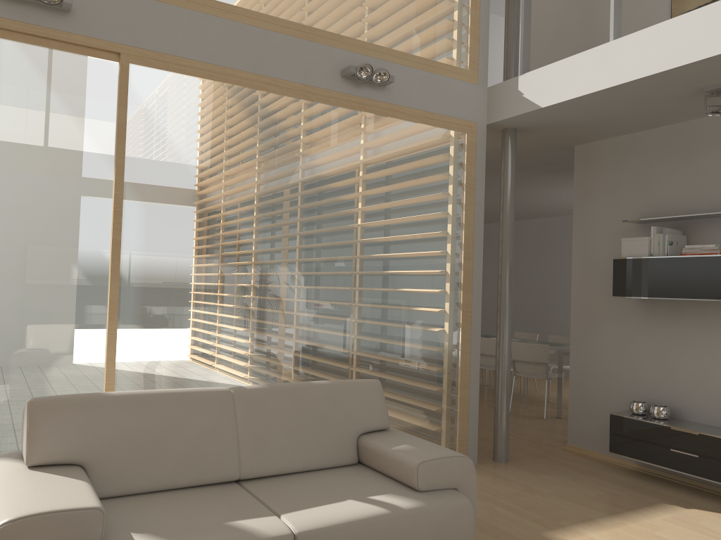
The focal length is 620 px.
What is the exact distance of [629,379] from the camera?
503 cm

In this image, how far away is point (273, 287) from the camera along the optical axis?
4029mm

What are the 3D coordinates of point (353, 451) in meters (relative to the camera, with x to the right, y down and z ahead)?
(-0.04, 0.95, 3.25)

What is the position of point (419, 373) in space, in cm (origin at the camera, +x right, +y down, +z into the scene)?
(44, 77, 463)

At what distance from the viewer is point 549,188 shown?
25.9 feet

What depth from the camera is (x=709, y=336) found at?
4492 millimetres

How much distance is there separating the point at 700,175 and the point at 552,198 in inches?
161

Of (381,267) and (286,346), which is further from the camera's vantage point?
(381,267)

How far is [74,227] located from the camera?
345 cm

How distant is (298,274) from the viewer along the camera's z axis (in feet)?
13.5

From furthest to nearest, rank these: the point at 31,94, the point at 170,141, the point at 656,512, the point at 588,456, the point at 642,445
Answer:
1. the point at 588,456
2. the point at 642,445
3. the point at 656,512
4. the point at 170,141
5. the point at 31,94

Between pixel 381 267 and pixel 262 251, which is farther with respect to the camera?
pixel 381 267

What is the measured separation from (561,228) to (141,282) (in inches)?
329

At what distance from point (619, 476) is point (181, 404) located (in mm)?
3466

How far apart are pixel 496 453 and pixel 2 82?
166 inches

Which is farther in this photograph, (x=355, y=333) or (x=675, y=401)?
(x=675, y=401)

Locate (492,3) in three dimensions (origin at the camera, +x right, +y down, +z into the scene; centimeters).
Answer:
(184, -372, 870)

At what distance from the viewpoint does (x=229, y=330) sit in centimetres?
387

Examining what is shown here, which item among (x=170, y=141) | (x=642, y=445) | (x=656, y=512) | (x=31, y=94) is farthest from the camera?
(x=642, y=445)

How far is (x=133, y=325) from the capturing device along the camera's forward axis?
3579 millimetres

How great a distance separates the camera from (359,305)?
4364 millimetres

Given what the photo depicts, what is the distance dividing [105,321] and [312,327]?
1.30 meters

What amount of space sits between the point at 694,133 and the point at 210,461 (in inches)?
162
